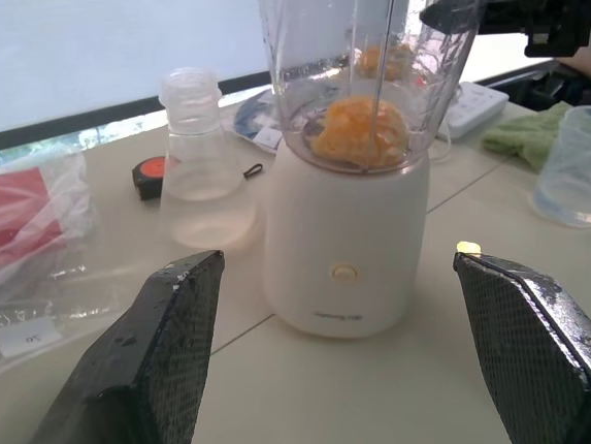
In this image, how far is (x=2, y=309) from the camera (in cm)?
31.2

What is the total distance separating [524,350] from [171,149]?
0.358 m

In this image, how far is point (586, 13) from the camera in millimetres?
217

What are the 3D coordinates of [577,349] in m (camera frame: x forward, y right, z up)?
(0.060, 0.043, -0.019)

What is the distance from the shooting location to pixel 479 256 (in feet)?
0.297

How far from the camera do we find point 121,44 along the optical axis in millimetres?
710

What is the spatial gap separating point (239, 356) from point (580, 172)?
402 millimetres

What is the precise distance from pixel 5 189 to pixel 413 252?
413mm

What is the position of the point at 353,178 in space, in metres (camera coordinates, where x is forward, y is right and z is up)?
(0.262, 0.036, 0.028)

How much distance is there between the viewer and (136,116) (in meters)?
0.788

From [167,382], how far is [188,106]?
0.329 meters

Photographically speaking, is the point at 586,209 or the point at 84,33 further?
the point at 84,33

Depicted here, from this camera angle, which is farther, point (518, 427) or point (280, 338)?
point (280, 338)

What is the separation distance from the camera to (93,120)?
743 mm

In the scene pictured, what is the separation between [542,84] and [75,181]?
43.24 inches

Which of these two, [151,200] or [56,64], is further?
[56,64]

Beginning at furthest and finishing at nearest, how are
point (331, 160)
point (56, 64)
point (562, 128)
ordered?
point (56, 64) > point (562, 128) > point (331, 160)

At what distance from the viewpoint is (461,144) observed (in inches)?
23.66

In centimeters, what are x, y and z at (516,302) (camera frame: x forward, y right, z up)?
(7.2, 4.0, -1.4)

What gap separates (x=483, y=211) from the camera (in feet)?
1.587

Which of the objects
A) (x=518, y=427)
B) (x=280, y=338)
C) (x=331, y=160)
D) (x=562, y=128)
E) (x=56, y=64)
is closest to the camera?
(x=518, y=427)

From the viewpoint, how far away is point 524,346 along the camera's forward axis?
0.229 ft

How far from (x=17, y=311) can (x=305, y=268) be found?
23.1cm
